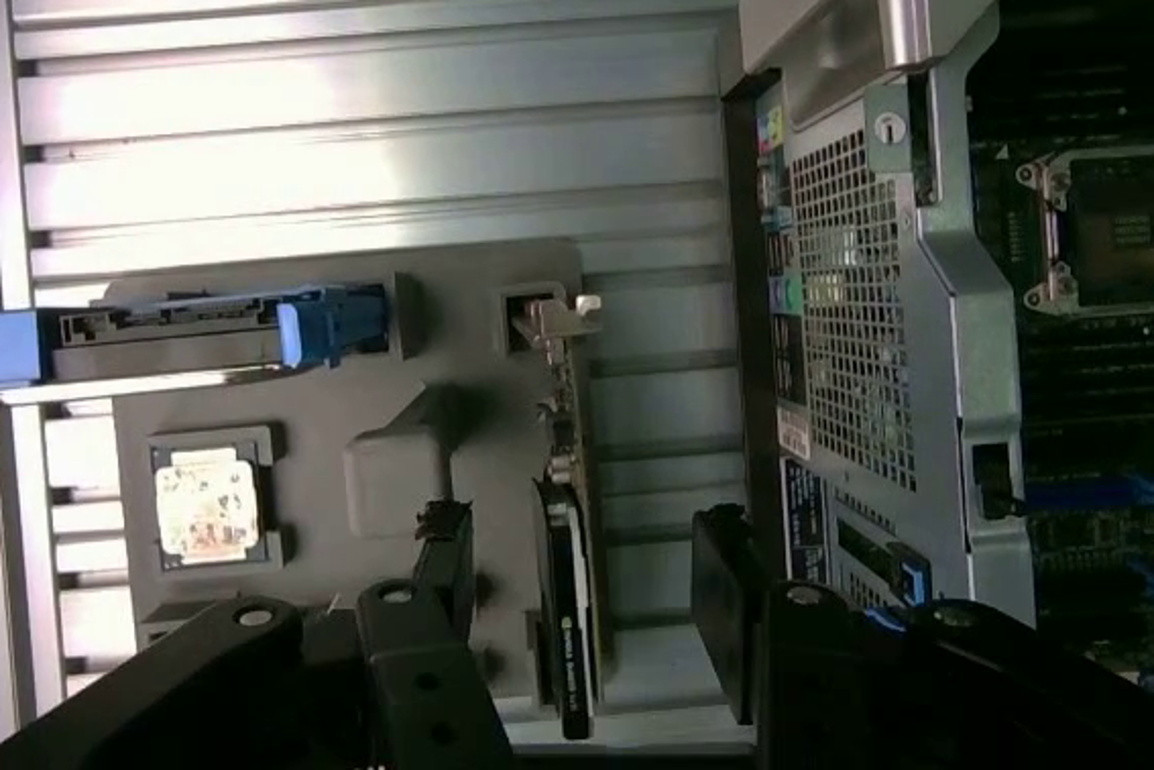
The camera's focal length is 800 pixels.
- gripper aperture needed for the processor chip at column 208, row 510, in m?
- Approx. 0.045m
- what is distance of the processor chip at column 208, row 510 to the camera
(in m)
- Approx. 0.349m
